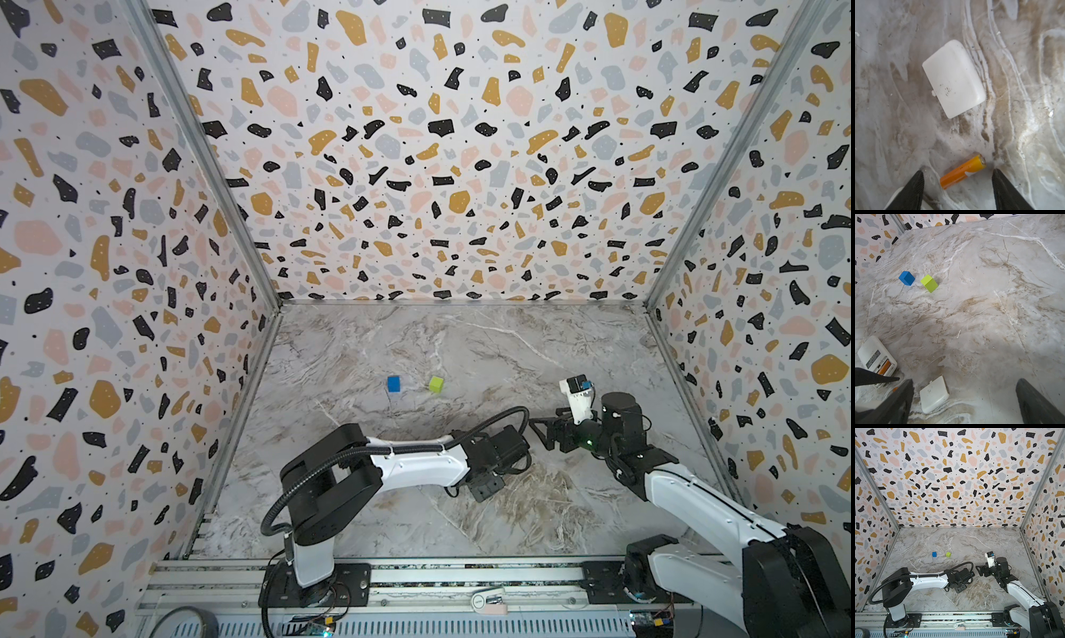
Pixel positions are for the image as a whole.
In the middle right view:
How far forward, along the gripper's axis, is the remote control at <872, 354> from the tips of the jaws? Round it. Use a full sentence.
The along-axis distance from the fingertips to the remote control at <872, 354> works out to 15 cm.
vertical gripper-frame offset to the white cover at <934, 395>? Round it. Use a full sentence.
In the gripper frame, the vertical correction needed to align with the white cover at <934, 395> is 11 cm down.
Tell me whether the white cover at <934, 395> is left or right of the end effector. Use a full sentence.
Compared with the jaws, the white cover at <934, 395> is off to the left.
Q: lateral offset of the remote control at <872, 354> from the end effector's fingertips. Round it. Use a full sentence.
The lateral shift required before the jaws line up with the remote control at <872, 354> is 21 cm left.
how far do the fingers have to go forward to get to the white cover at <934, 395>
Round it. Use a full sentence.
Looking down the gripper's axis, the fingertips are behind the white cover at <934, 395> by 6 cm.
